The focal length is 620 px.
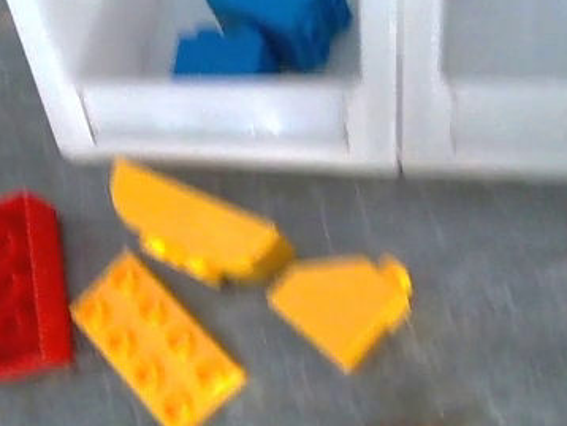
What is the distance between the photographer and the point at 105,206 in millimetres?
247

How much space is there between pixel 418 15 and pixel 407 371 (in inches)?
4.37

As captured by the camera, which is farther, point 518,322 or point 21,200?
point 21,200

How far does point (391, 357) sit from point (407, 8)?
0.359 ft

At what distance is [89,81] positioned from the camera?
8.51 inches

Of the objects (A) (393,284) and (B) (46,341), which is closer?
(A) (393,284)

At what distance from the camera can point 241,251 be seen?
0.639 ft

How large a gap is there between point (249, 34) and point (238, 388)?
4.83 inches

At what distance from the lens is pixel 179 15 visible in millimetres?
262

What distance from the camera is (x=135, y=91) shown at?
0.206 m

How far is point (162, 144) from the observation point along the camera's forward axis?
21.1 cm

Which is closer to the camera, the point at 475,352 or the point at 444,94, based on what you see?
the point at 444,94

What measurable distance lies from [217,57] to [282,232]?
0.065 metres

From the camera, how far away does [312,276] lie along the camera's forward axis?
0.187 m

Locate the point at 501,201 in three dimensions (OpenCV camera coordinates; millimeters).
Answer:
(74, -4, 211)

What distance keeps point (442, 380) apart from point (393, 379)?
0.016m

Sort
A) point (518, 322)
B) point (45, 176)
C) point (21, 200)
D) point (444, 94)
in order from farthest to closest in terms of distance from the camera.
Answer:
point (45, 176), point (21, 200), point (518, 322), point (444, 94)

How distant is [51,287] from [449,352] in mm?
143

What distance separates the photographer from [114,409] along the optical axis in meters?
0.222

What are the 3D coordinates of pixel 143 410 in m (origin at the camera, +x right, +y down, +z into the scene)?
(-0.050, 0.071, 0.219)

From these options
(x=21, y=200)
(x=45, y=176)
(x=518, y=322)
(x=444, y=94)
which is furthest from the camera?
(x=45, y=176)

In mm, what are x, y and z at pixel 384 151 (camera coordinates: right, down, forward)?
(31, -19, 189)

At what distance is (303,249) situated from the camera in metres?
0.222
